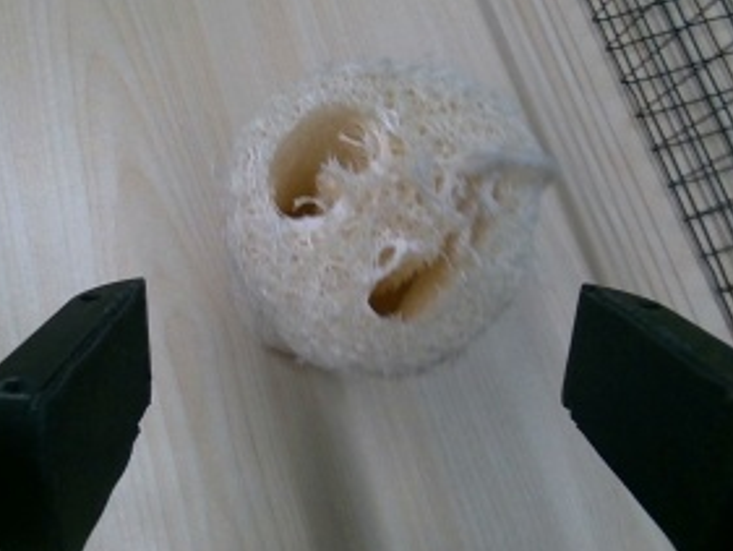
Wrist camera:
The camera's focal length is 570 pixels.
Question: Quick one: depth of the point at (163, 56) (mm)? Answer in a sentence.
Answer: The point at (163, 56) lies at roughly 188 mm from the camera.

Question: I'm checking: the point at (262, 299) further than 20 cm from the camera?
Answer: no

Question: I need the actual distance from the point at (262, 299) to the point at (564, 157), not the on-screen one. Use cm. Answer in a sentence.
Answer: The actual distance between the point at (262, 299) and the point at (564, 157) is close to 13.7 cm.

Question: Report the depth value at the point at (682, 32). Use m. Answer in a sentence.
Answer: In this image, the depth of the point at (682, 32) is roughly 0.220 m.

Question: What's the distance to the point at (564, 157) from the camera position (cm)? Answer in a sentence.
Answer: Along the camera's viewing axis, the point at (564, 157) is 20.4 cm out.

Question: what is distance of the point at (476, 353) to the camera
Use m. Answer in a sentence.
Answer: The depth of the point at (476, 353) is 0.186 m.

